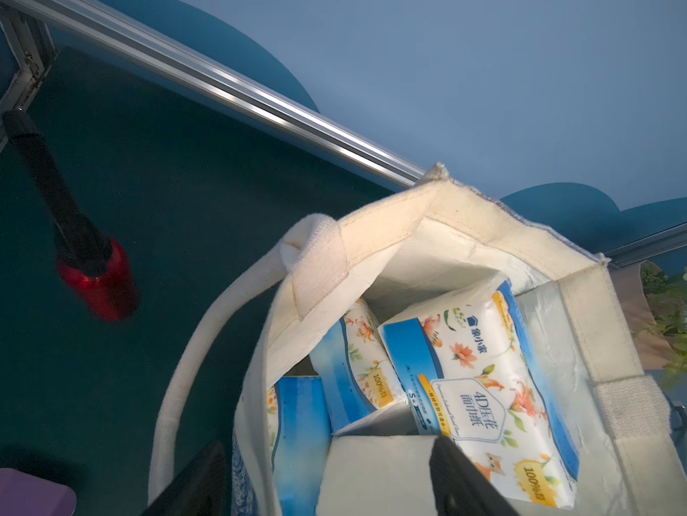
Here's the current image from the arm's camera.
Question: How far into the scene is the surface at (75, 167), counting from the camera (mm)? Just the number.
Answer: 321

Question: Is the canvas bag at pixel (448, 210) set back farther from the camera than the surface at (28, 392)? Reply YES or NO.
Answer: NO

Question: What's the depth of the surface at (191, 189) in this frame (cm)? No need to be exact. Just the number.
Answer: 37

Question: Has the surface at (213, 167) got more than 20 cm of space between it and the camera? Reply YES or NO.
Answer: YES

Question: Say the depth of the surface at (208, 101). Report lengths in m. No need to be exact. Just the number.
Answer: 0.43

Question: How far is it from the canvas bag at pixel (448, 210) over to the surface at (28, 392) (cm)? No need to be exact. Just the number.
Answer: 38

